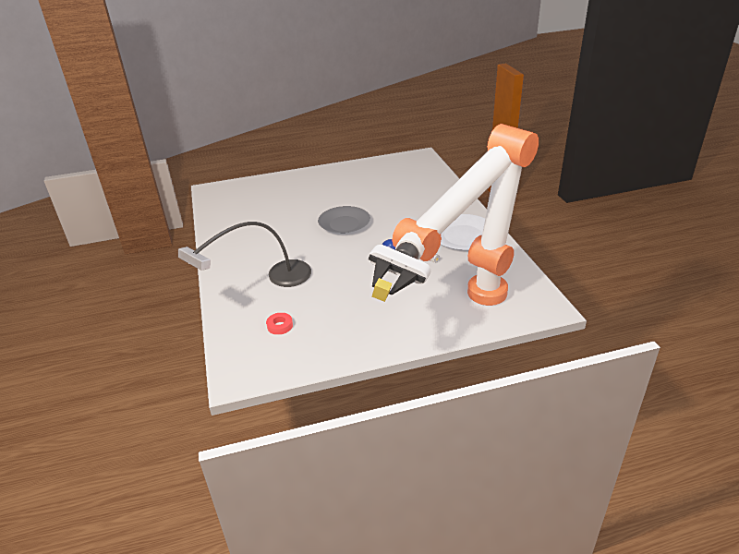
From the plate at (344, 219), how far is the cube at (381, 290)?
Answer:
A straight line from the plate at (344, 219) to the cube at (381, 290) would be 0.77 metres long.
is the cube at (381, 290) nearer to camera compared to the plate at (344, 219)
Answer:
Yes.
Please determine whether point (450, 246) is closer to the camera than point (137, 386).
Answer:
Yes.
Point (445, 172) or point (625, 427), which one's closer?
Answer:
The nearer to the camera, of point (625, 427) and point (445, 172), is point (625, 427).
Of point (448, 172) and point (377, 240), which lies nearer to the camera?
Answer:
Of point (448, 172) and point (377, 240), the one in front from the camera's view is point (377, 240).
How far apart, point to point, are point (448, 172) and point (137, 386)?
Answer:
A string stretched from point (448, 172) to point (137, 386) would measure 1.46 metres.
